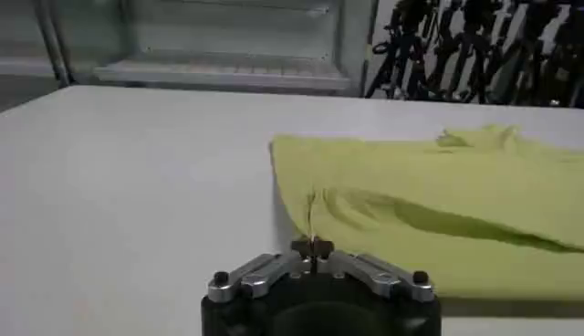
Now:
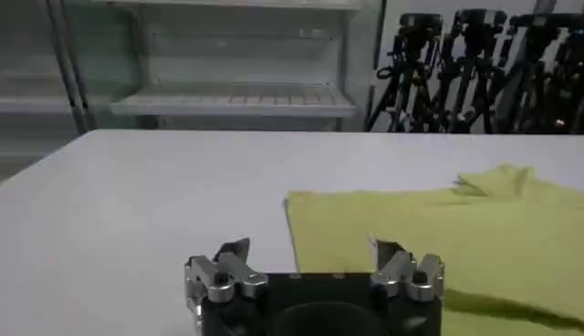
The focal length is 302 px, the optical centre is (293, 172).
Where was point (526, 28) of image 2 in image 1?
[526, 6]
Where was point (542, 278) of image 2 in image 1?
[527, 226]
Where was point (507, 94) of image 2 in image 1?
[504, 74]
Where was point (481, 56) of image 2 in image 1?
[479, 32]
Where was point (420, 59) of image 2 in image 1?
[417, 33]
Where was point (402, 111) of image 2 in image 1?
[397, 88]
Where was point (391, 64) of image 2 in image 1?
[387, 39]
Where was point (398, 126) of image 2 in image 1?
hidden
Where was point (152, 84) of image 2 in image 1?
[141, 52]
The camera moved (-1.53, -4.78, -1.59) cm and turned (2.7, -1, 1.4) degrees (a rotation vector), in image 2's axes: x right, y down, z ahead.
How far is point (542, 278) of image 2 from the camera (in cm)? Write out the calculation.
Same point in image 1: (527, 226)
Lens distortion: small
Without the rotation = (527, 226) rotated by (-2.7, 1, -1.4) degrees = (539, 236)
Parallax in y = 236 - 278 = -42 px
Pixels from centre = 236 - 172 = 64 px
Depth = (focal length × move down - pixels from centre × move ahead) / parallax = (302 × (-4.78) - 64 × (-1.59)) / (-42) = (-1443.56 - (-101.76)) / (-42) = -1341.8 / (-42) = 31.9 cm
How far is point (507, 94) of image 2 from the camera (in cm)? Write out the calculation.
Same point in image 1: (504, 74)
Lens distortion: small
Without the rotation = (504, 74) rotated by (-2.7, 1, -1.4) degrees = (507, 83)
Parallax in y = 83 - 94 = -11 px
Pixels from centre = 83 - 172 = -89 px
Depth = (focal length × move down - pixels from centre × move ahead) / parallax = (302 × (-4.78) - (-89) × (-1.59)) / (-11) = (-1443.56 - 141.51) / (-11) = -1585.07 / (-11) = 144.1 cm
